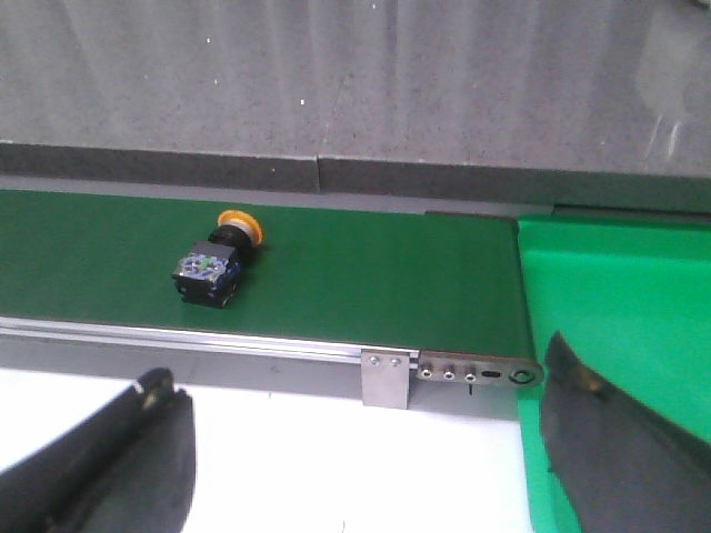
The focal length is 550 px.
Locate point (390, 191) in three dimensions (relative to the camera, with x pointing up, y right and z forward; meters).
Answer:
(0.059, 0.036, 0.517)

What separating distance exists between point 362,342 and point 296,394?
8.8 cm

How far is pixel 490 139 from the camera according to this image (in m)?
0.519

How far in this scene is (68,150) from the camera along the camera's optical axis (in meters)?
0.528

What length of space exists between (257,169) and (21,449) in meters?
0.291

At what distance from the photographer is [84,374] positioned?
1.456 feet

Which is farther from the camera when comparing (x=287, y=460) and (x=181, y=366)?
(x=181, y=366)

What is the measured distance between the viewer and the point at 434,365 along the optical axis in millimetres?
368

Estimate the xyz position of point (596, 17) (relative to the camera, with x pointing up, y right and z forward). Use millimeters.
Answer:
(325, 335, 759)

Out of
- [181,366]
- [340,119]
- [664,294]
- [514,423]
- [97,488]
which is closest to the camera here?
[97,488]

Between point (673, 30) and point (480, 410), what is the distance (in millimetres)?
603

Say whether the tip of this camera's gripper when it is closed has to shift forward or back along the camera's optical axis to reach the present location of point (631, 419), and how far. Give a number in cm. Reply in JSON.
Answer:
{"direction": "back", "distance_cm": 3.2}

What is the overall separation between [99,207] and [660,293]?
506 millimetres

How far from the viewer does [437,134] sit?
528 mm

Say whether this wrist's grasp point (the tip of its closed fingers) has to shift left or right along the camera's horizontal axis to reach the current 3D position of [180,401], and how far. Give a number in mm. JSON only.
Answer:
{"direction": "left", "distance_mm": 37}

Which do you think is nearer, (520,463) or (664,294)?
(520,463)

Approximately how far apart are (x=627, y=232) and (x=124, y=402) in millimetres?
512

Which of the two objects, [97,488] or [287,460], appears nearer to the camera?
[97,488]

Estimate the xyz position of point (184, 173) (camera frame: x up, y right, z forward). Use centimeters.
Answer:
(7.7, -16.1, 53.0)

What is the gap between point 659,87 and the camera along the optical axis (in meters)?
0.595

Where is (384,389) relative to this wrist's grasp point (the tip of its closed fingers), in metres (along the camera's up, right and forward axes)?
(-0.066, 0.021, 0.281)

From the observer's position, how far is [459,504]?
36.2 centimetres

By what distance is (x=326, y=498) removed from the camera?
368 mm

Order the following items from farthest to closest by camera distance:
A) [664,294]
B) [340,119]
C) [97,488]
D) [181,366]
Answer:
[340,119] → [664,294] → [181,366] → [97,488]

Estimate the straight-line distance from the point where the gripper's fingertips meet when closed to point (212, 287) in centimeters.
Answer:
28.5

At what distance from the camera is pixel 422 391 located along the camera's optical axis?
0.426 metres

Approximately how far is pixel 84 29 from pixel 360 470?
27.59 inches
